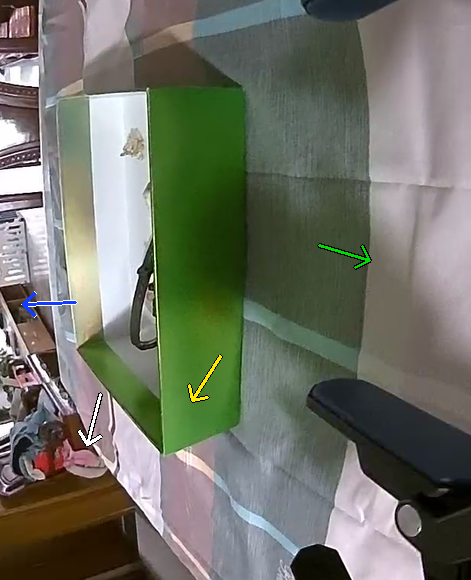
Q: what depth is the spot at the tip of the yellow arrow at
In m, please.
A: 0.35 metres
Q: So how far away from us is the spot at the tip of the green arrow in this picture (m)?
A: 0.25 metres
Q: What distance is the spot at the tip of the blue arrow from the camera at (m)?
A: 4.59 metres
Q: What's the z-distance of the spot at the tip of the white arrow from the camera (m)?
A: 3.09 metres
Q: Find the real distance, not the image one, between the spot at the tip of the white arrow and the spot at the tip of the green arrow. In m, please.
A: 3.24 metres
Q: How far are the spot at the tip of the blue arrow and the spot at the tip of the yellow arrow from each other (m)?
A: 4.76 metres
